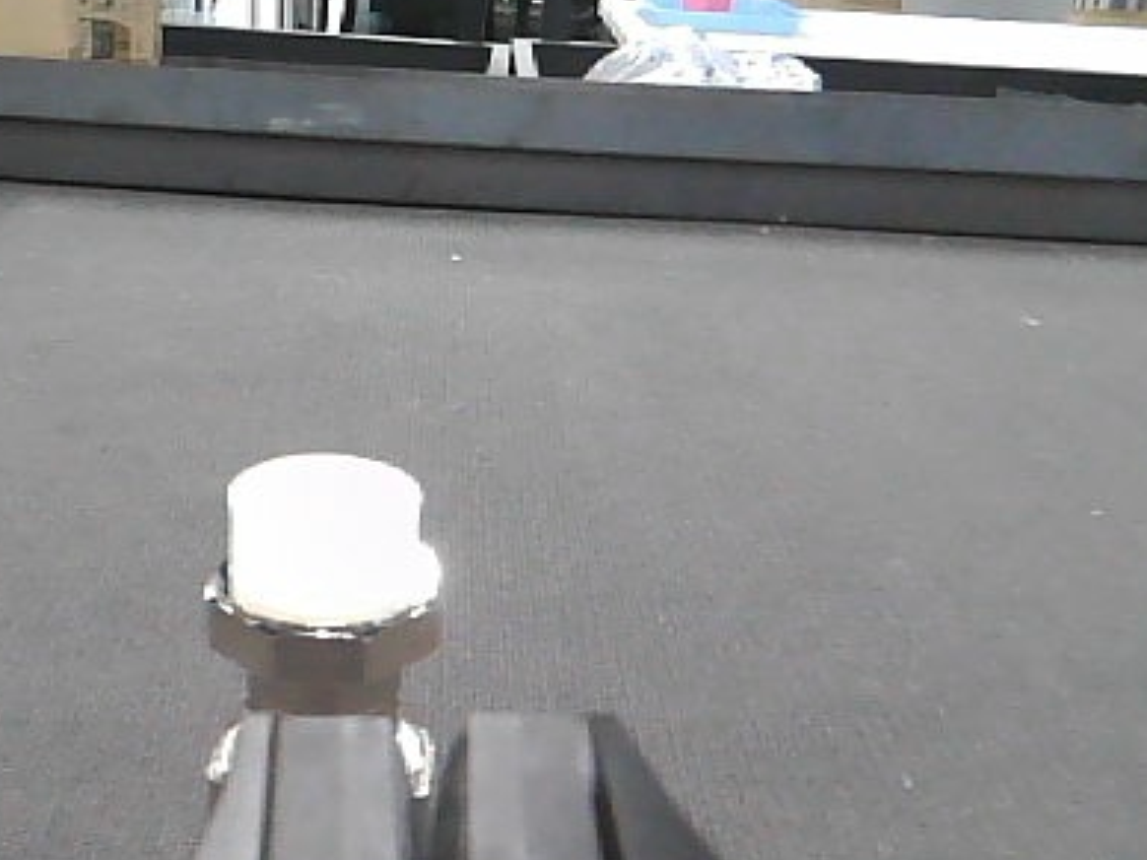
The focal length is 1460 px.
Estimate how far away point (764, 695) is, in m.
0.412
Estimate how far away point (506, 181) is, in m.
0.935
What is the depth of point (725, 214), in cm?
93.5
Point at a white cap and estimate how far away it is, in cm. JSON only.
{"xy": [326, 548], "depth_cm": 27.9}
